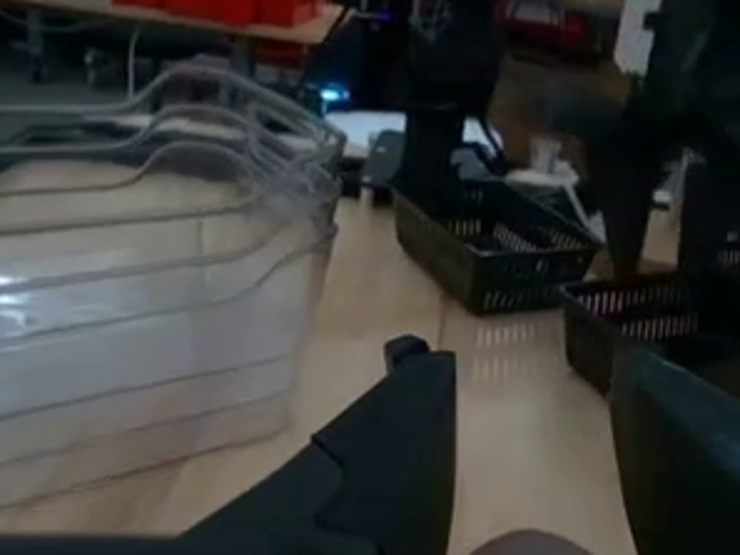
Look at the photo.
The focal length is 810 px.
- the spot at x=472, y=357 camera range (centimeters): 51.6
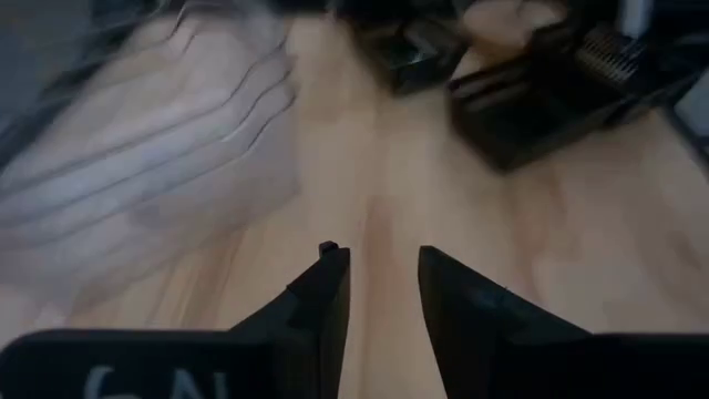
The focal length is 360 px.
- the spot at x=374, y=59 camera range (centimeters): 45.9
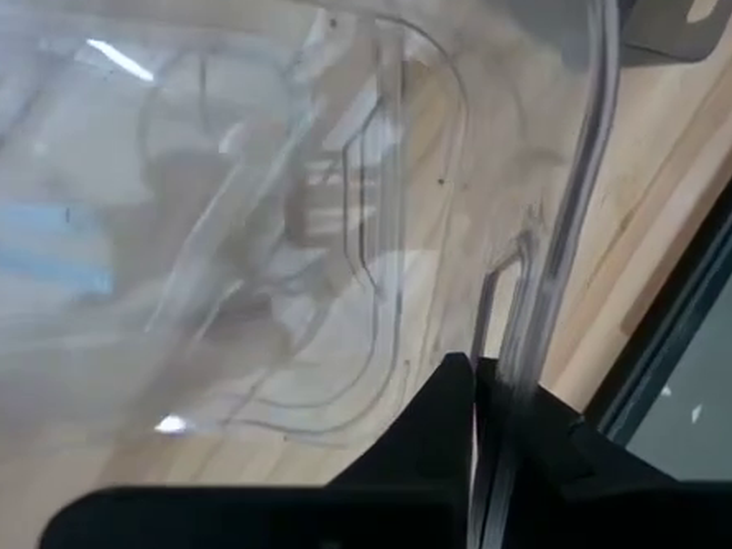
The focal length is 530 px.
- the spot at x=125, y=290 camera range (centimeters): 28.8
